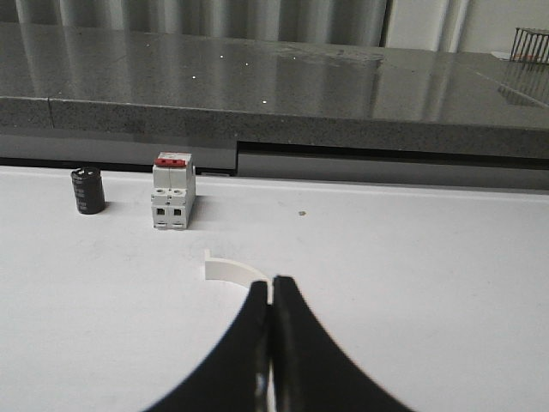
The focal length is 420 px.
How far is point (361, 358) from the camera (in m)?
0.329
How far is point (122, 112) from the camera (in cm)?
53.4
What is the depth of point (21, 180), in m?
0.539
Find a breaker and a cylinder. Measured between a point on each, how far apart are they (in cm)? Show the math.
Breaker: pixel (174, 178), depth: about 45.1 cm
Cylinder: pixel (87, 182), depth: about 46.3 cm
Offset in the image plane: about 9.7 cm
Depth offset = 46.3 - 45.1 = 1.2 cm
Straight-line distance = sqrt(offset in the image plane^2 + depth offset^2) = sqrt(9.7^2 + 1.2^2) = 9.8 cm
